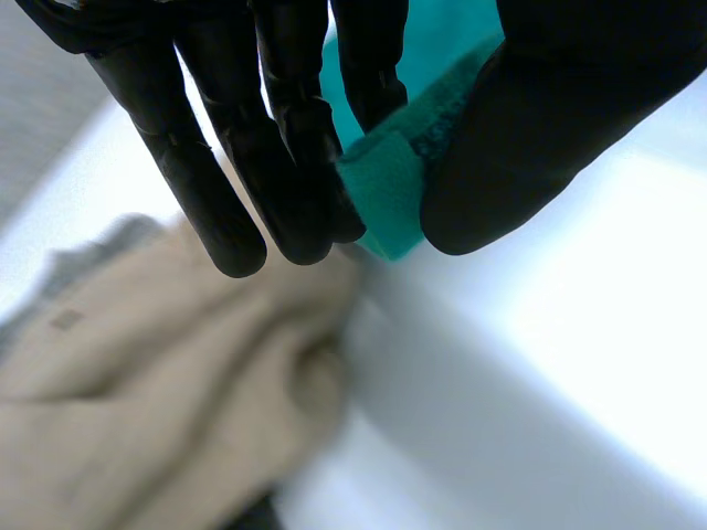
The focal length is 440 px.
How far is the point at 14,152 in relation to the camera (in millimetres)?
679

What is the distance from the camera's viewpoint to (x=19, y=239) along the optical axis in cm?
69.6

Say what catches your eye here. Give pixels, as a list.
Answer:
- beige garment (145, 366)

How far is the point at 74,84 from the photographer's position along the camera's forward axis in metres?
0.674

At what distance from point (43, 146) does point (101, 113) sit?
4.11 inches

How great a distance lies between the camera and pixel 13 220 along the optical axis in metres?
0.732

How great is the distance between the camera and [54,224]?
0.659 m

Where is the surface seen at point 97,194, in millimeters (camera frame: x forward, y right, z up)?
(633, -378, 109)

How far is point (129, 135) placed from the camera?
66.0 cm

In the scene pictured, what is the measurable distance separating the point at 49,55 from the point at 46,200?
0.723ft

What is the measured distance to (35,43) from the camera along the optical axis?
24.19 inches

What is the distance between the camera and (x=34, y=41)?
2.012 ft

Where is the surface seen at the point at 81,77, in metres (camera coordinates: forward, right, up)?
(0.673, -0.428, 0.299)
